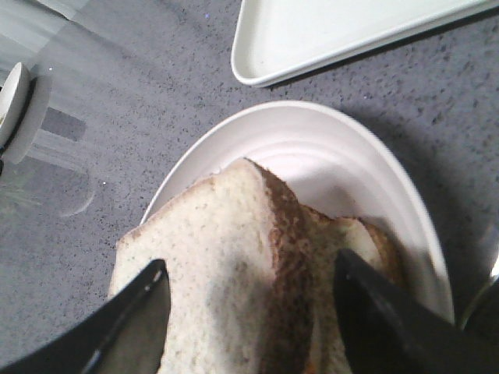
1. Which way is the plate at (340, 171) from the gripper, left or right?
right
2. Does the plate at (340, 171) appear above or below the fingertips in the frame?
above
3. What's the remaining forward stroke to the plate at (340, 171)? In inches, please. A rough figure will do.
2 in
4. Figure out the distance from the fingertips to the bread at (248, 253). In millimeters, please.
10 mm
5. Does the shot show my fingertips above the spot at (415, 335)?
yes
